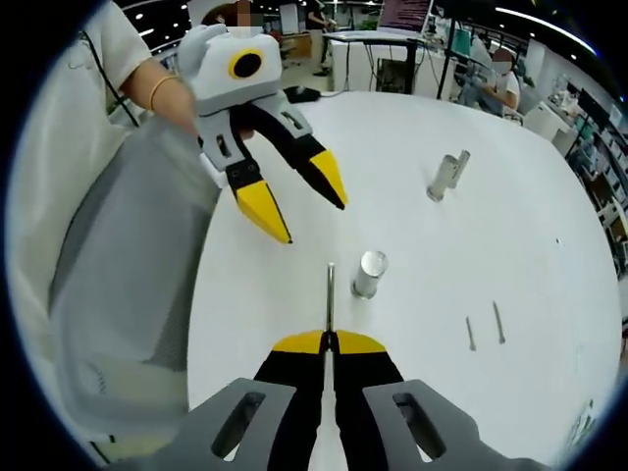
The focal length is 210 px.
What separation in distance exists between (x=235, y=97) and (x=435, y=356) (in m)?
0.29

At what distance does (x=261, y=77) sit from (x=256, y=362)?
0.25 meters

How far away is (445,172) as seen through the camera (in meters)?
0.21

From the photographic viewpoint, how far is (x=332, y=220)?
0.24 meters

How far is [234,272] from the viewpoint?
21.0 cm

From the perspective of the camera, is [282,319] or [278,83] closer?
[278,83]

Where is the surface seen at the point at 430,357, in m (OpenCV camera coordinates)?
(0.100, 0.112, 0.155)

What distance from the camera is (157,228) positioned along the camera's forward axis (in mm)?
219

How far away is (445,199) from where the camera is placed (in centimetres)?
24.6

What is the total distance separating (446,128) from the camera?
1.139 feet

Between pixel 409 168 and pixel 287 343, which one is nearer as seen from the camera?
pixel 287 343

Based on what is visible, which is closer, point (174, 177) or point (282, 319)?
point (282, 319)

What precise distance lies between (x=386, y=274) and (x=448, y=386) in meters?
0.14

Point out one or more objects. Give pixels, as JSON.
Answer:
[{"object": "thin cotter pin", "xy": [331, 295]}]

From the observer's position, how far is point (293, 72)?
9.347 feet

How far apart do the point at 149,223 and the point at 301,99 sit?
41.6cm

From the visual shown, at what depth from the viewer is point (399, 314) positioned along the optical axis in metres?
0.18

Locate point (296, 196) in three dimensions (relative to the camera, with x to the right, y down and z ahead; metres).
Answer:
(-0.035, -0.054, 0.259)
